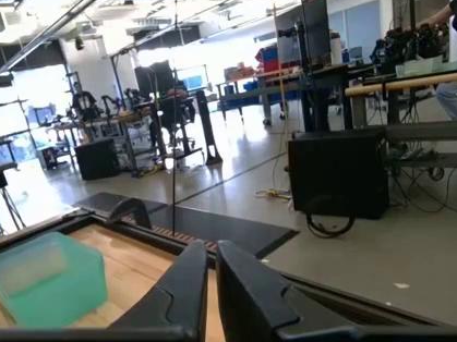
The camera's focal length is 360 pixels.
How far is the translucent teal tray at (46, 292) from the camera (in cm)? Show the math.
Actual size ≈ 12.9 cm
Opposite edges: (3, 304), (101, 255)
Size in the image = √((101 − 3)² + (304 − 255)²) = 110 px
Depth = focal length × actual size ÷ size in the image = 360 × 12.9 ÷ 110 = 42.2 cm
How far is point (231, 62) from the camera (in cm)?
529.7
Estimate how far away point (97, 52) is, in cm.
549.5
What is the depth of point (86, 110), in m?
5.13
